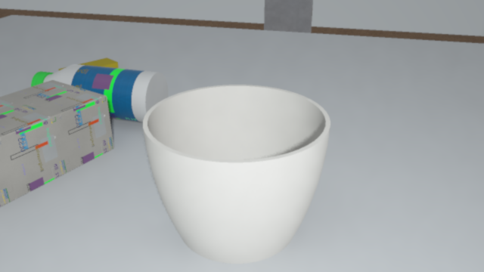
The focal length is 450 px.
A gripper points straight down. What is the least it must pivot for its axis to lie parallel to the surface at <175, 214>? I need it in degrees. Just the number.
14
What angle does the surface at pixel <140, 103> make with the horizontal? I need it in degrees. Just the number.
83
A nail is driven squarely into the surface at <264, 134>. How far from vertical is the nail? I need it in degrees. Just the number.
79
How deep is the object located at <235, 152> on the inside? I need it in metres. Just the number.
0.079
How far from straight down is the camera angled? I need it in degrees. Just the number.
63
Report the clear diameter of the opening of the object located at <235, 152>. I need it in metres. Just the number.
0.111
